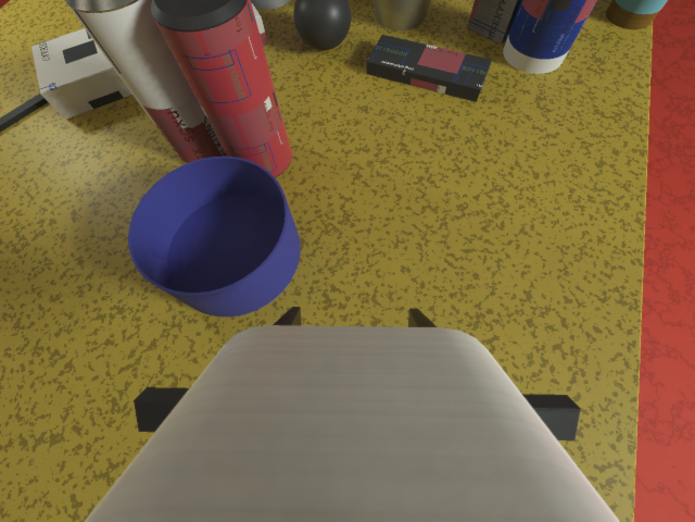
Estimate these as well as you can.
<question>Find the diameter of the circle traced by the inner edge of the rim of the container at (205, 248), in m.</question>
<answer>0.100</answer>
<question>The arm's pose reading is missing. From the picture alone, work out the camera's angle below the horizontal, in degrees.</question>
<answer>66</answer>
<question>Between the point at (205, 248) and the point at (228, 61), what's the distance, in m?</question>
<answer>0.131</answer>
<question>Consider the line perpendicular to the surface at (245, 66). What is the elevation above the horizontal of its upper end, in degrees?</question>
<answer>0</answer>
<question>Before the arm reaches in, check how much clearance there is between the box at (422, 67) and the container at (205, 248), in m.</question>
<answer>0.172</answer>
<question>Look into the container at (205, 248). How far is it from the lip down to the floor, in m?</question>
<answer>0.044</answer>
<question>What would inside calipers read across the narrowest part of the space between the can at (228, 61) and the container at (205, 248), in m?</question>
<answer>0.014</answer>
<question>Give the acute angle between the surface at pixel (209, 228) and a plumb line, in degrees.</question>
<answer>90</answer>
